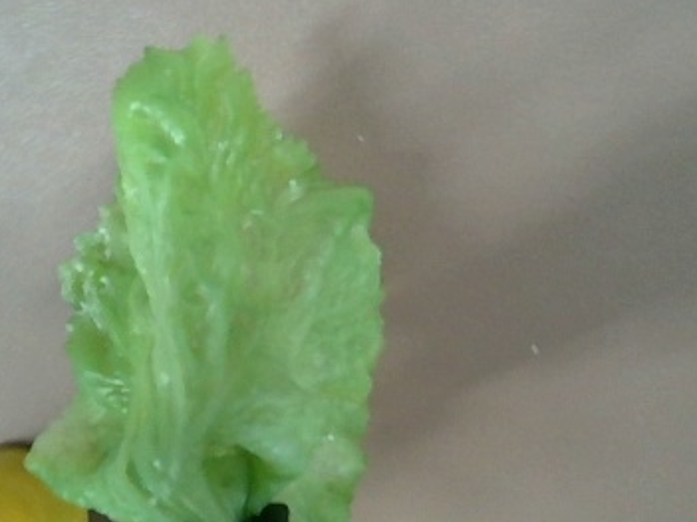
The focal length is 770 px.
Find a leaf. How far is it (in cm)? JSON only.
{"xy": [219, 370], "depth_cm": 13.7}
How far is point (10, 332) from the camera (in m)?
0.242
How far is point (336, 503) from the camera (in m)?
0.158
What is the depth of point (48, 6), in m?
0.205
